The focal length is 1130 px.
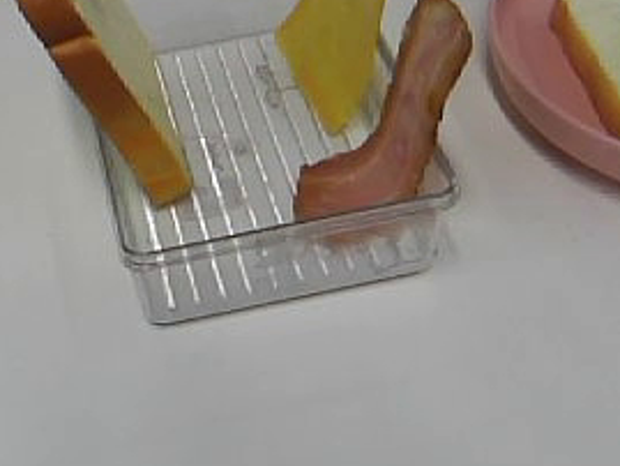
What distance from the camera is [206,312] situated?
46.1cm

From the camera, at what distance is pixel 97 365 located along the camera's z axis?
0.44 metres

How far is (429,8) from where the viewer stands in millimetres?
446

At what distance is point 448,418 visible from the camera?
16.96 inches

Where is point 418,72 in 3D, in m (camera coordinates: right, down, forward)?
(0.041, -0.062, 0.454)

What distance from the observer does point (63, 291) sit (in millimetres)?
470

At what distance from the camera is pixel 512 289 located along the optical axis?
1.555ft

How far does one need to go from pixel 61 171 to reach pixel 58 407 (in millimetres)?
132

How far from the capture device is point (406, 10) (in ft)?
1.96

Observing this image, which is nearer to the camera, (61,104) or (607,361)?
(607,361)

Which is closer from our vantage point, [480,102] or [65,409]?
[65,409]

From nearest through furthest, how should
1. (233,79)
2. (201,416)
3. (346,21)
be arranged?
(201,416), (346,21), (233,79)

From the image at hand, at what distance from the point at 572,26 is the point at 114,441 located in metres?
0.29

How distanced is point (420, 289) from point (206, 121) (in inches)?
5.50

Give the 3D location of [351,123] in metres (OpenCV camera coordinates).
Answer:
(0.019, -0.051, 0.536)

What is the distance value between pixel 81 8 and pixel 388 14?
0.21 m

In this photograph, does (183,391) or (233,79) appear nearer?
(183,391)

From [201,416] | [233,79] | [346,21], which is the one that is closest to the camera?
[201,416]

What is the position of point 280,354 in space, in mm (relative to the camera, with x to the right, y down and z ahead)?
(-12, 48, 449)

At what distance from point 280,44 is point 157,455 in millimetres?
242

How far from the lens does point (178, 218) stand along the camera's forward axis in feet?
1.64

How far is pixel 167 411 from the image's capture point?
0.43 m

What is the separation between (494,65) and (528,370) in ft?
0.54
